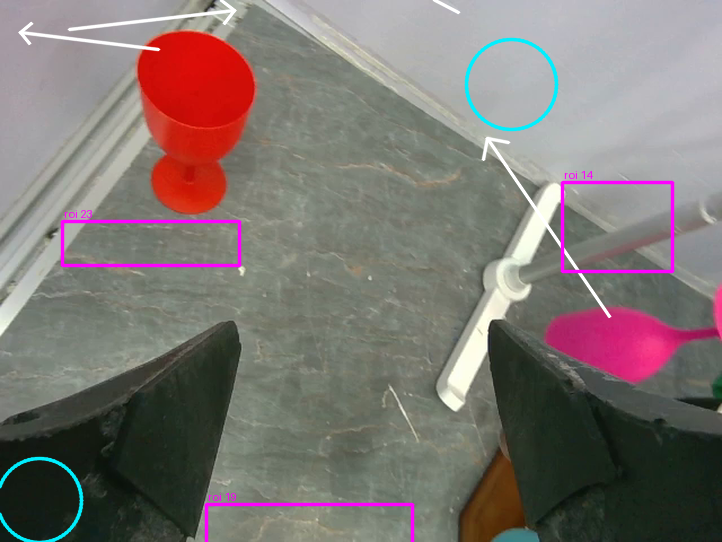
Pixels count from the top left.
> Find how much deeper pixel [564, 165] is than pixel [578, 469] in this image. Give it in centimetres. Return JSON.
{"result_cm": 53.3}
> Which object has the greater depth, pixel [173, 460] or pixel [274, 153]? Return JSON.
{"result": "pixel [274, 153]"}
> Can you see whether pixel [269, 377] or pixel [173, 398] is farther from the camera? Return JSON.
{"result": "pixel [269, 377]"}
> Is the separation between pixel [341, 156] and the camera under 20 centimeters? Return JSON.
{"result": false}
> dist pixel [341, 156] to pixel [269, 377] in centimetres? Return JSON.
{"result_cm": 27.6}
